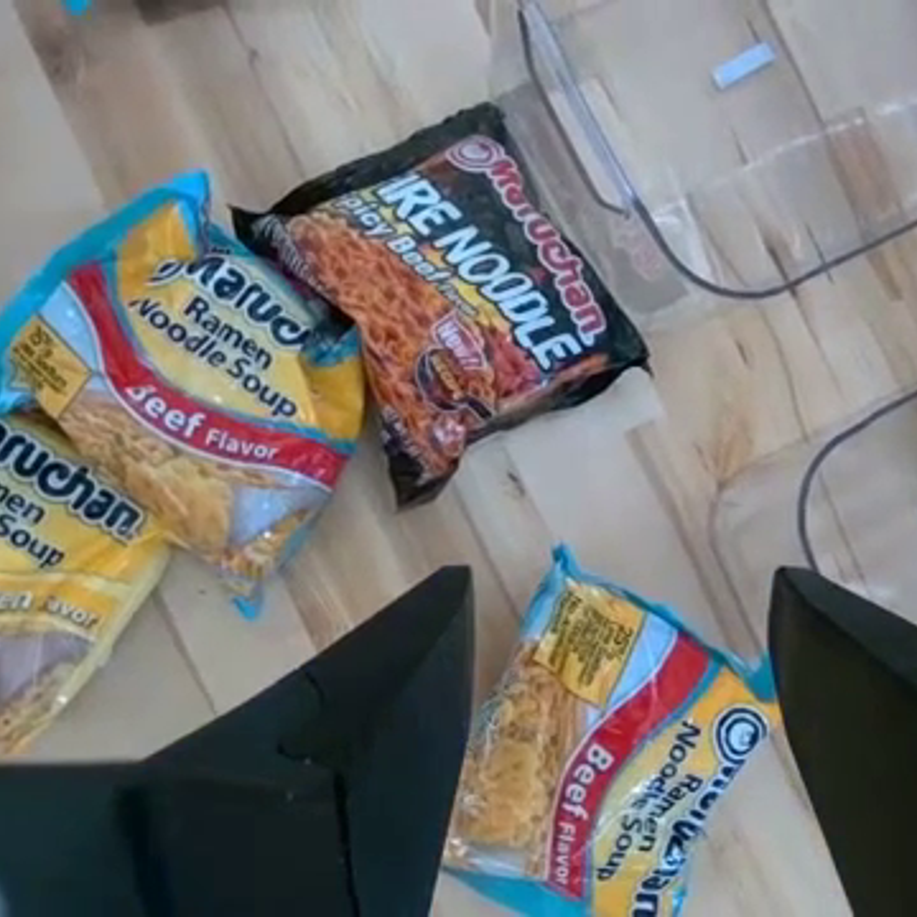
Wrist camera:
Q: What is the current distance between the fingertips and the blue packet, in centimetres? Reply in plain English.
A: That's about 20.7 cm.
